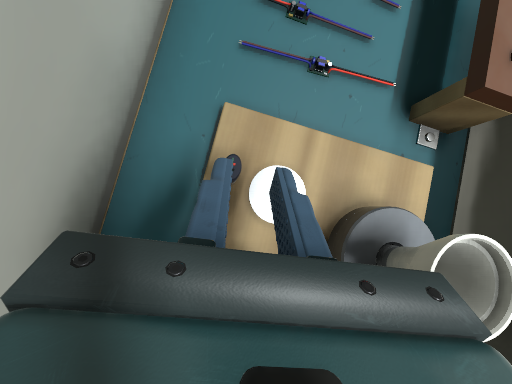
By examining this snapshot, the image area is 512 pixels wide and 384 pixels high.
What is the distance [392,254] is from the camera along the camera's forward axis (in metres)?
0.182

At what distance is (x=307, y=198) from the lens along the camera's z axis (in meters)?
0.123

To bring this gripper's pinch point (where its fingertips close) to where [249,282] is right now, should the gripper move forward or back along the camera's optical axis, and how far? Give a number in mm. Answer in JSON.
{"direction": "back", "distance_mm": 94}

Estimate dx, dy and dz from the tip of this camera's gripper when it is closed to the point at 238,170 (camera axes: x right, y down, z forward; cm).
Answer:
(-1.0, -0.6, 2.2)

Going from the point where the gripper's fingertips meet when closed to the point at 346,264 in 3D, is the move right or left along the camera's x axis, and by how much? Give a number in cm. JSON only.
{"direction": "right", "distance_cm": 2.9}

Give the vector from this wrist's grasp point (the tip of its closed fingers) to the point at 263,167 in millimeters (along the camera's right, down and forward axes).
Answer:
(10, -12, 64)

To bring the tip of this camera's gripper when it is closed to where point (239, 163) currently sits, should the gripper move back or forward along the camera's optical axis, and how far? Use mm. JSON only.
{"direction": "forward", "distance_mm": 22}

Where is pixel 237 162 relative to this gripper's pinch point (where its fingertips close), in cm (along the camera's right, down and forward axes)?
(-1.1, -1.2, 2.2)

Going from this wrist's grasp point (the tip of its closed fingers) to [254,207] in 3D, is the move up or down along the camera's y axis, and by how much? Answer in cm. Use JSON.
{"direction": "down", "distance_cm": 2.4}

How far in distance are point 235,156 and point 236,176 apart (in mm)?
15

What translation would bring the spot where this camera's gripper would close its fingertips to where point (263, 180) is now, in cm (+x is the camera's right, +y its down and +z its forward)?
(0.9, 0.0, 6.0)

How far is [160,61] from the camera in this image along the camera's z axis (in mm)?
220

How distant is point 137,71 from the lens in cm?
21.1

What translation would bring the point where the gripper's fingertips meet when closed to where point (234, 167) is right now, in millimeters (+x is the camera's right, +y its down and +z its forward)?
(-13, -8, 22)

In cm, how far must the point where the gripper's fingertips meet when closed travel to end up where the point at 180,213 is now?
9.5

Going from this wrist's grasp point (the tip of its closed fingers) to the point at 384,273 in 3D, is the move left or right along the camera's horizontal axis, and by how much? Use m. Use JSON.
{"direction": "right", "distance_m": 0.041}

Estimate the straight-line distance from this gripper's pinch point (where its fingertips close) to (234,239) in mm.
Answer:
78

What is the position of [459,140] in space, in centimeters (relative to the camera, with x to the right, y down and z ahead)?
(22.5, -5.7, 26.3)
